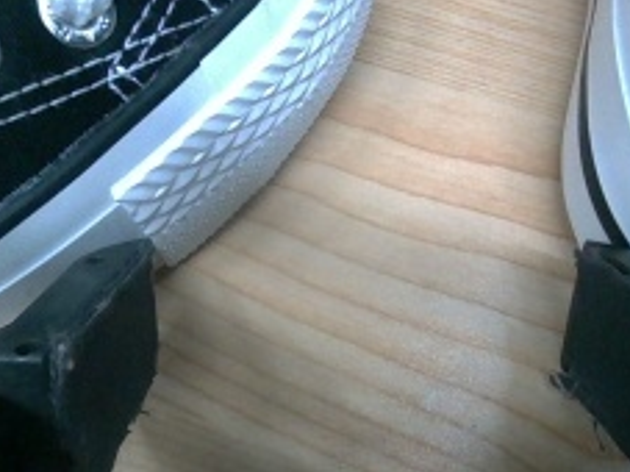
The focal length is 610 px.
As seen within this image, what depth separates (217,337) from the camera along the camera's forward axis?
0.11 meters

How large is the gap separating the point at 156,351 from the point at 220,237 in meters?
0.03

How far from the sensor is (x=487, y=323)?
0.355 feet

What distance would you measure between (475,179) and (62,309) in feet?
0.28

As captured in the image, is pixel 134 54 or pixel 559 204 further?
pixel 559 204

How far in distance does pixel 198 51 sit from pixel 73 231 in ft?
0.10

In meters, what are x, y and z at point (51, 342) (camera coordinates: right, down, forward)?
(-0.028, 0.011, 0.063)

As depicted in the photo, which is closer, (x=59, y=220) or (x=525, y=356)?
(x=59, y=220)

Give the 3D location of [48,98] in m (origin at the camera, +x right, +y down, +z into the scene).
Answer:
(-0.035, -0.018, 0.079)

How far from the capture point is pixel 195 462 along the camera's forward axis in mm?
96

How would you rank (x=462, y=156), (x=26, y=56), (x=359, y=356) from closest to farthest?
(x=26, y=56)
(x=359, y=356)
(x=462, y=156)

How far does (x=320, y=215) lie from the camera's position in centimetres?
11.9

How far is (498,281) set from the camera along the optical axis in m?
0.11

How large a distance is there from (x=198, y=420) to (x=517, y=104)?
0.310ft

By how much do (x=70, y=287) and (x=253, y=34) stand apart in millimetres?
47

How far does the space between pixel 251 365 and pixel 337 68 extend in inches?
2.23

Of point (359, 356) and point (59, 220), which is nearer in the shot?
point (59, 220)

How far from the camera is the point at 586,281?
0.274 ft

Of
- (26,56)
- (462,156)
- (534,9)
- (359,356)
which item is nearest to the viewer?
(26,56)

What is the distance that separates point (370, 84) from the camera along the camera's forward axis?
137 millimetres

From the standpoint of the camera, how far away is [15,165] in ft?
0.26

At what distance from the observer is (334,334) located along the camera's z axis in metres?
0.11

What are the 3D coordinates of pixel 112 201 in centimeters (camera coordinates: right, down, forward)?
(-3.0, -0.5, 8.9)
